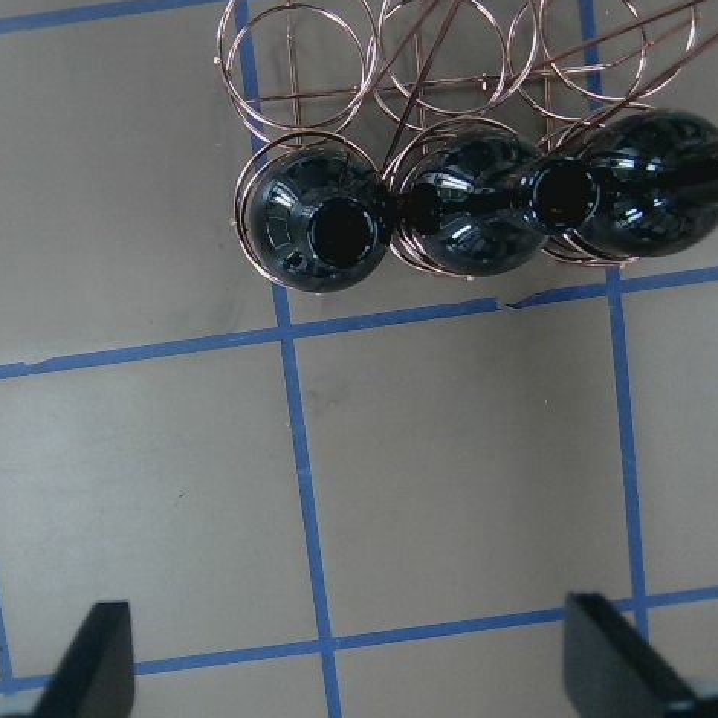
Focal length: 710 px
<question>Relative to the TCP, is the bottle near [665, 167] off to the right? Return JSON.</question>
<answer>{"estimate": true}</answer>
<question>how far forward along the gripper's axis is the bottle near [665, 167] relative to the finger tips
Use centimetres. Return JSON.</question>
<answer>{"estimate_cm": 18}</answer>
